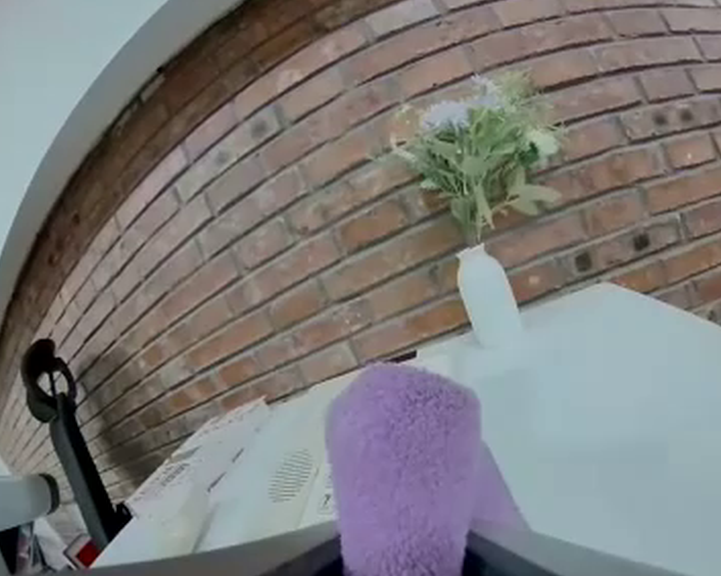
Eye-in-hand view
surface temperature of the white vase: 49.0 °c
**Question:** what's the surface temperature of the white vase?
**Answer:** 49.0 °c

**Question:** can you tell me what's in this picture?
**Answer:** a fuzzy purple cloth is held up in front of a white table, with a white vase of flowers and a brick wall behind it.

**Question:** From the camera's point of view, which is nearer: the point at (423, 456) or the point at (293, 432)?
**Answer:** the point at (423, 456)

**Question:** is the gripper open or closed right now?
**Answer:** closed around something

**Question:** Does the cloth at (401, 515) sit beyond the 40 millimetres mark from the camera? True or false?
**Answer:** true

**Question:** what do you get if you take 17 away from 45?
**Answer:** 45 minus 17 is 28.

